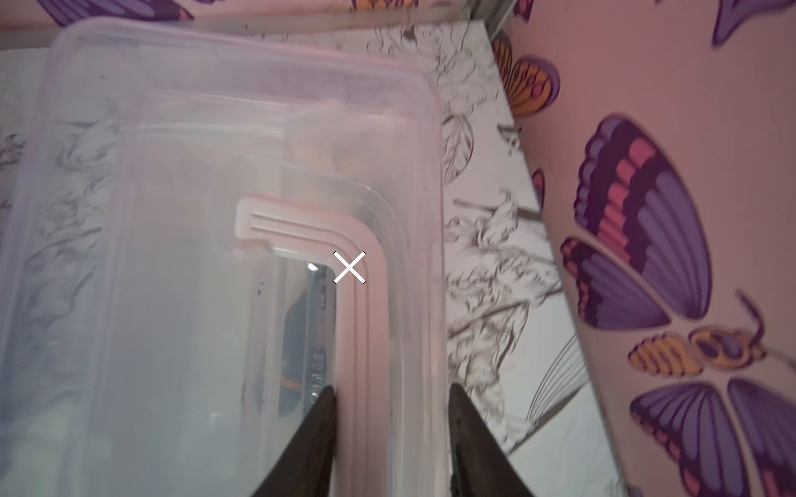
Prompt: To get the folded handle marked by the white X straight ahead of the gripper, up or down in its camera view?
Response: up

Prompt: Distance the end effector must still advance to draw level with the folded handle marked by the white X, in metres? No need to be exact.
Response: 0.03 m

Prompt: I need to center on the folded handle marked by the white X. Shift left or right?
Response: left

